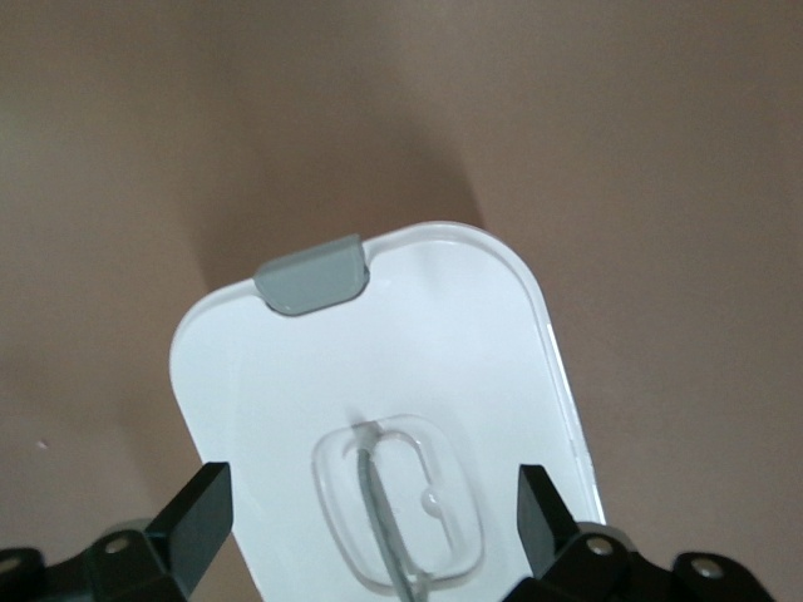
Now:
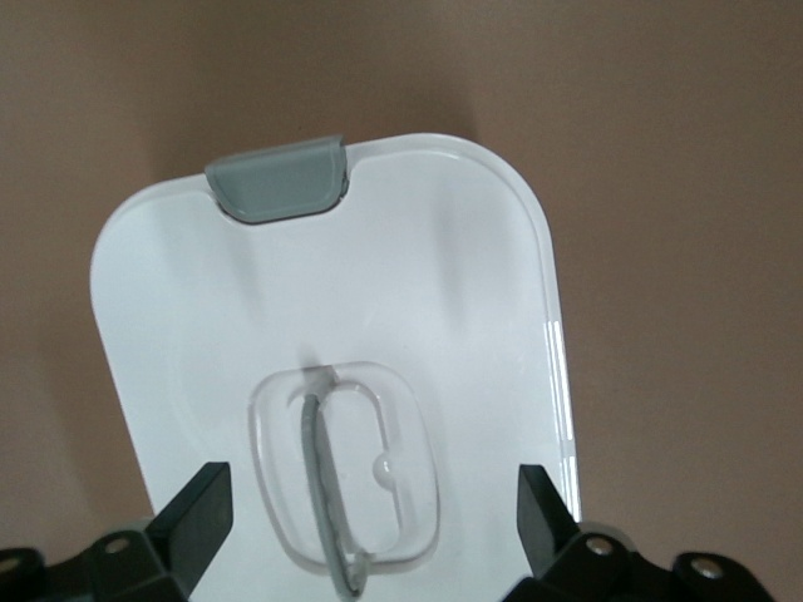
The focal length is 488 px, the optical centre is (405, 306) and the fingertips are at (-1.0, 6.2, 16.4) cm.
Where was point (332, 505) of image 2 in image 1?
[391, 537]
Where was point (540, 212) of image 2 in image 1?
[529, 273]
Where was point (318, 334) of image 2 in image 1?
[360, 397]
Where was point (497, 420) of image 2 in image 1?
[519, 449]
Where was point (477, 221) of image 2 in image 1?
[478, 291]
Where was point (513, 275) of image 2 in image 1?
[514, 330]
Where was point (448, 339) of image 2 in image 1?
[467, 388]
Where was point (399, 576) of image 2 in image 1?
[456, 589]
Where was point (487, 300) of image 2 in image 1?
[495, 353]
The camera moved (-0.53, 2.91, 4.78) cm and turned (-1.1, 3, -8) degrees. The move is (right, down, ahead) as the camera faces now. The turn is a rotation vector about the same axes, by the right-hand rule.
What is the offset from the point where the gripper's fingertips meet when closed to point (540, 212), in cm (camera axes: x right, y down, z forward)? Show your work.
Match in image 1: (529, 273)
Lens distortion: small
Corrected for the turn = (529, 273) rotated by (1.1, -3, 8) degrees = (506, 280)
Parallax in y = 280 - 212 = 68 px
Pixels from centre = 280 - 306 = -26 px
Depth = (focal length · move down - pixels from centre · move ahead) / parallax = (488 · 2.91 - (-26) · 4.78) / 68 = (1420.08 - (-124.28)) / 68 = 1544.36 / 68 = 22.7 cm
Right of the camera = (x - centre x) · depth / focal length = (540 - 405) · 22.7 / 488 = 6.3 cm
Down from the camera = (y - centre y) · depth / focal length = (212 - 306) · 22.7 / 488 = -4.4 cm
From the fingertips = (right, down, depth) - fingertips = (6.3, -4.4, 22.7) - (-1.0, 6.2, 16.4) = (7.3, -10.6, 6.3) cm
Would closing now pinch that exact spot? no
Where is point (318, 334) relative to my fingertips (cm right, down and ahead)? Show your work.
Match in image 1: (360, 397)
Lens distortion: small
Corrected for the turn = (360, 397) rotated by (1.1, -3, 8) degrees = (323, 379)
Parallax in y = 379 - 334 = 45 px
Pixels from centre = 379 - 306 = 73 px
Depth = (focal length · move down - pixels from centre · move ahead) / parallax = (488 · 2.91 - 73 · 4.78) / 45 = (1420.08 - 348.94) / 45 = 1071.14 / 45 = 23.8 cm
Right of the camera = (x - centre x) · depth / focal length = (318 - 405) · 23.8 / 488 = -4.2 cm
Down from the camera = (y - centre y) · depth / focal length = (334 - 306) · 23.8 / 488 = 1.4 cm
From the fingertips = (right, down, depth) - fingertips = (-4.2, 1.4, 23.8) - (-1.0, 6.2, 16.4) = (-3.2, -4.8, 7.4) cm
Would closing now pinch that exact spot? no
